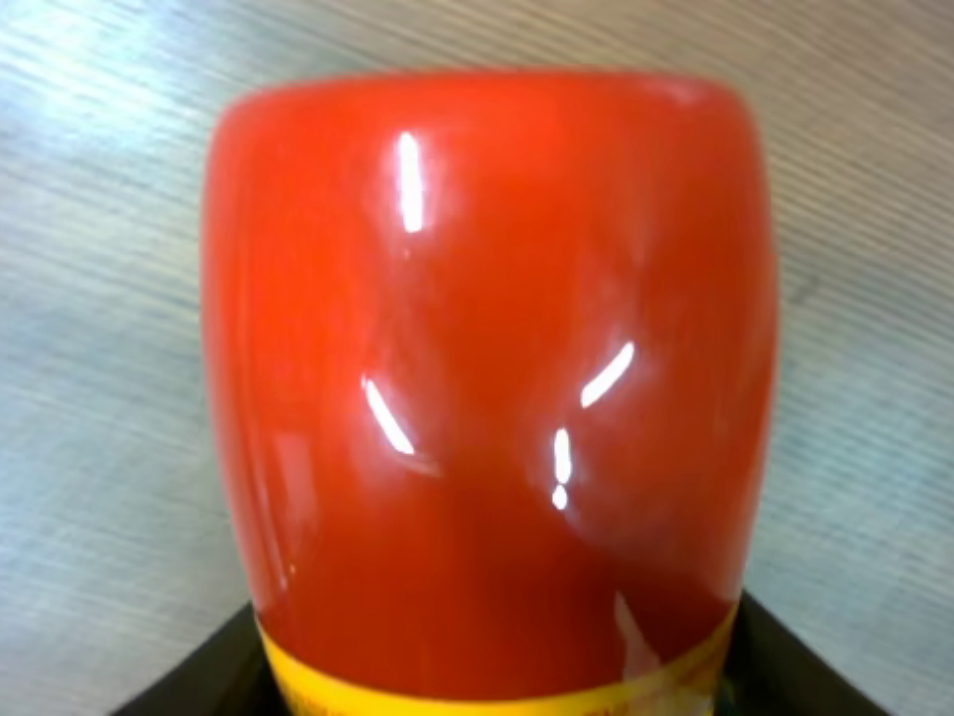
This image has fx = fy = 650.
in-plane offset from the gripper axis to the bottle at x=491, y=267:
Left 0.3 cm; up 4.4 cm.
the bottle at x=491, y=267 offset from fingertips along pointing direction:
1.8 cm.
